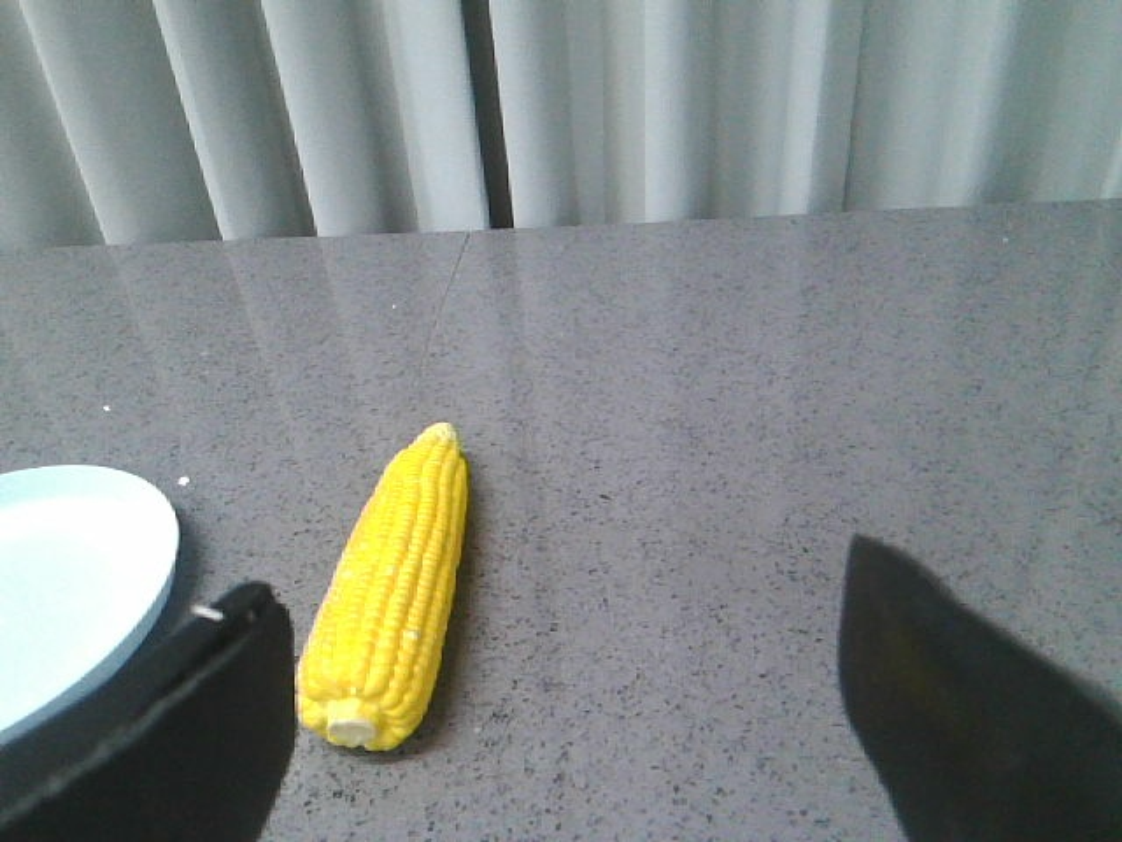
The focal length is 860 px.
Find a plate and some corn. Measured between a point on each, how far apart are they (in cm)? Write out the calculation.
Plate: at (88, 530), depth: about 43.9 cm
Corn: at (369, 667), depth: about 30.8 cm
Difference across the image: about 17.2 cm
Depth difference = 43.9 - 30.8 = 13.1 cm
Straight-line distance = sqrt(difference across the image^2 + depth difference^2) = sqrt(17.2^2 + 13.1^2) = 21.6 cm
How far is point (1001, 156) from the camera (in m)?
0.71
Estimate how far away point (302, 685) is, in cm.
31.5
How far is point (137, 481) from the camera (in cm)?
44.5
